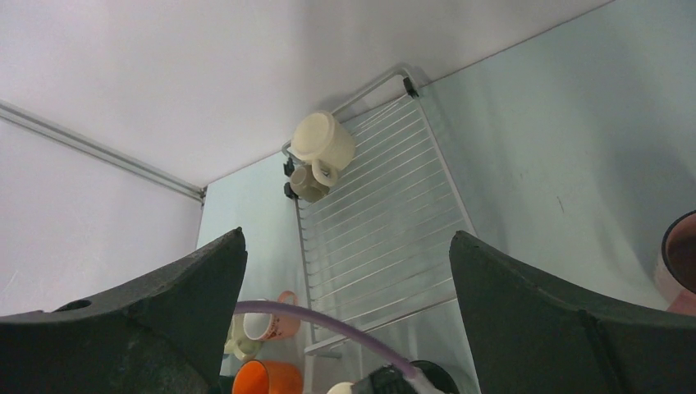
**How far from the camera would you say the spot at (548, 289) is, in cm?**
About 8.6 cm

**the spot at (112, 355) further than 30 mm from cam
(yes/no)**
Yes

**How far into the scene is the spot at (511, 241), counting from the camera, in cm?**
About 51.0 cm

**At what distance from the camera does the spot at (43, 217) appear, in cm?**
About 75.7 cm

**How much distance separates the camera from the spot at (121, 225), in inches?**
About 35.0 in

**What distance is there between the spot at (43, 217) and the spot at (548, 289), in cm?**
About 97.9 cm

